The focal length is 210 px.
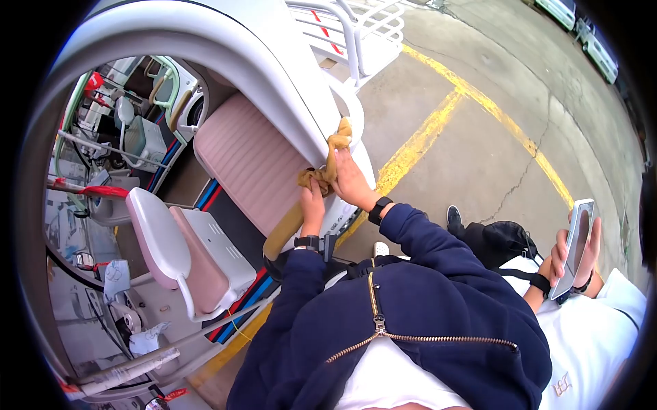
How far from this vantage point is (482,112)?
1.245 meters

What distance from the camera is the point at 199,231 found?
3.517ft

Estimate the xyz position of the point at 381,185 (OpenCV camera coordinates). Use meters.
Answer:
(0.310, -0.230, 1.390)

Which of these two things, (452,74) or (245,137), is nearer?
(245,137)

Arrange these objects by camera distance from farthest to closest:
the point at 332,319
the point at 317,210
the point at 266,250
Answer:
1. the point at 266,250
2. the point at 317,210
3. the point at 332,319

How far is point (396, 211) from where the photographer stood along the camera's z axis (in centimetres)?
42.5

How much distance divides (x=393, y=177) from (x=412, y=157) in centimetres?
21.3

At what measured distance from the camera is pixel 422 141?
4.395 feet

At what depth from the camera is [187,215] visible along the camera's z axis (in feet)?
3.823

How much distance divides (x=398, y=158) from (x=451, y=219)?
1.810ft

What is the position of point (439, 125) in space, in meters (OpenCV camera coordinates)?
(0.774, -0.703, 1.318)

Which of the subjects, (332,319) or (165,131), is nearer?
(332,319)

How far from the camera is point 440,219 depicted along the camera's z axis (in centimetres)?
133.0

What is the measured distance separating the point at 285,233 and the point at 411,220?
0.352 meters

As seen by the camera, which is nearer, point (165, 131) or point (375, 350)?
point (375, 350)

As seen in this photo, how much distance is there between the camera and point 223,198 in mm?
1371

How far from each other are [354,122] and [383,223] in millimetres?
269

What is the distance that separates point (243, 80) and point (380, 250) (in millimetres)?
1228

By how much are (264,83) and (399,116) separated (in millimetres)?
1487

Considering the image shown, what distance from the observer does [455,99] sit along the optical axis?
130.1 centimetres

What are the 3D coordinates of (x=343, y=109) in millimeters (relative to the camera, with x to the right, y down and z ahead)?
(21, -301, 521)

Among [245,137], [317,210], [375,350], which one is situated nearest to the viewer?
[375,350]

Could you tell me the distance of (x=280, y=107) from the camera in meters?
0.233
